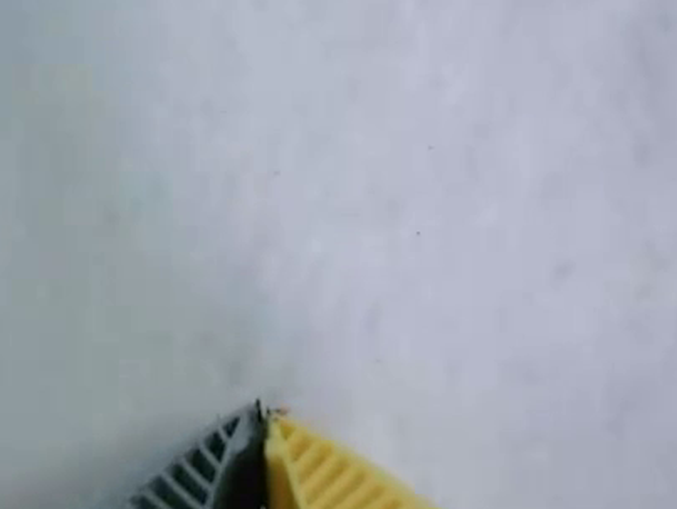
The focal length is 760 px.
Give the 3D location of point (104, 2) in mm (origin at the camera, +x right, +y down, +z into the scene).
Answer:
(-51, -55, 165)

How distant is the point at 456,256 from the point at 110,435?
75 millimetres

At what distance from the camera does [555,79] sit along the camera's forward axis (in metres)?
0.156

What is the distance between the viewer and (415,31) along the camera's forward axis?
160 millimetres

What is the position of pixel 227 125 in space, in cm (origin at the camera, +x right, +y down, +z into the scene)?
(-2.3, -2.7, 15.7)

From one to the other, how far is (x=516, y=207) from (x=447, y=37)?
0.127 ft

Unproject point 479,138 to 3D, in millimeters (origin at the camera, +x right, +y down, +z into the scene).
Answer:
(28, -23, 154)

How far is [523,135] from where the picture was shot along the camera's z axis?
0.153 m

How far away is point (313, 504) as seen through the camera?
10.3 cm

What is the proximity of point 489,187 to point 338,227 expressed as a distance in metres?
0.031

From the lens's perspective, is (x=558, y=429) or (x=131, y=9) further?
(x=131, y=9)

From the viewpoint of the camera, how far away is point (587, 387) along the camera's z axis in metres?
0.141

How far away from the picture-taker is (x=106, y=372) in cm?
14.6

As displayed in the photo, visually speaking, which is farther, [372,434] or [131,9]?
[131,9]

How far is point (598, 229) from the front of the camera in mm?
148

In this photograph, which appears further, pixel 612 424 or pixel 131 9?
pixel 131 9

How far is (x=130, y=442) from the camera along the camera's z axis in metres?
0.143

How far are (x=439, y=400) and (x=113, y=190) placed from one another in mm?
78

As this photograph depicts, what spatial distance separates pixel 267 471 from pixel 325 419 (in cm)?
2.8

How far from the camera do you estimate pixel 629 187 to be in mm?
150

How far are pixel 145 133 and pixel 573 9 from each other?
0.300ft
